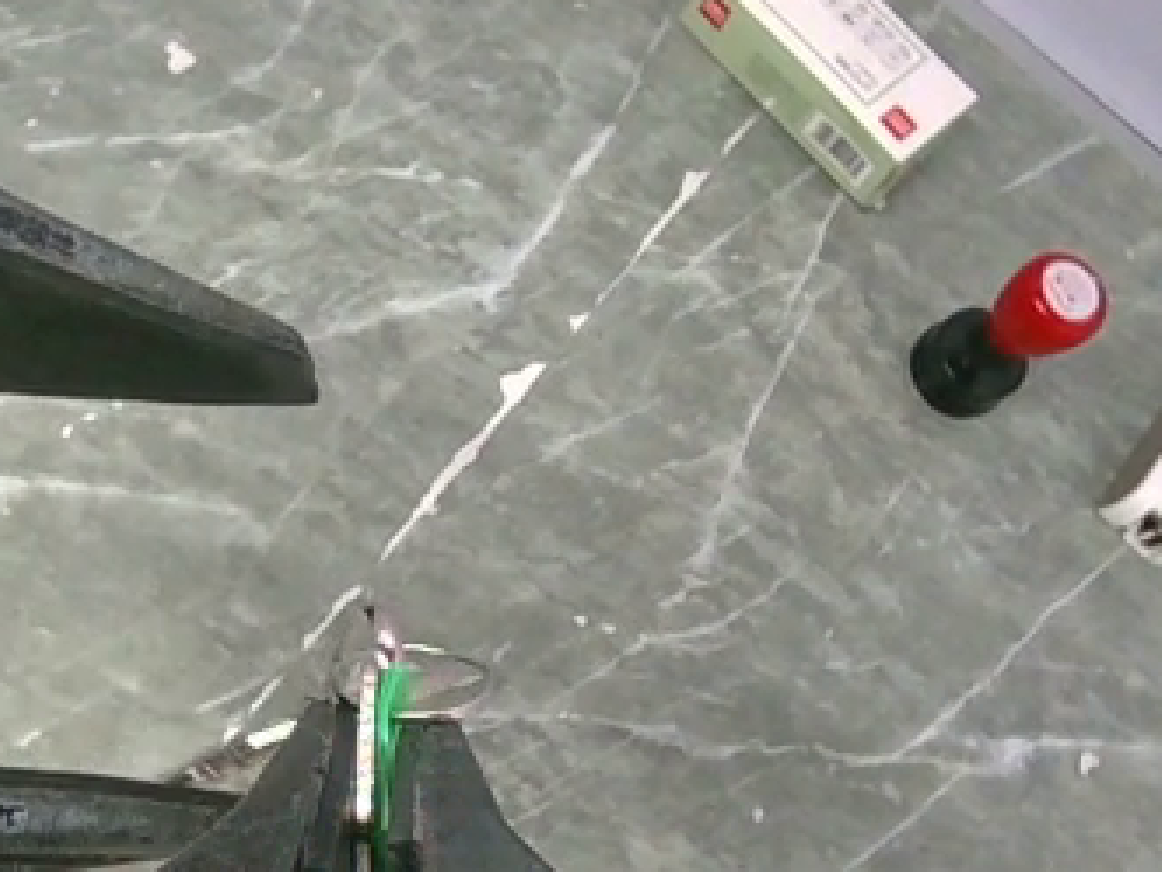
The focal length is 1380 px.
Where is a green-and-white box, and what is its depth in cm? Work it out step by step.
Pixel: (785, 15)
Endpoints: (767, 111), (880, 1)
Span in pixels = sqrt((880 - 767)^2 + (111 - 1)^2) = 158 px
True span ≈ 6.1 cm
Depth = focal length * true span / span in pixels = 1380 * 6.1 / 158 = 53.3 cm
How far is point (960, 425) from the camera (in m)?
0.554
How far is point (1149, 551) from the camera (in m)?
0.554
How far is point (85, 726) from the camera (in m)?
0.446
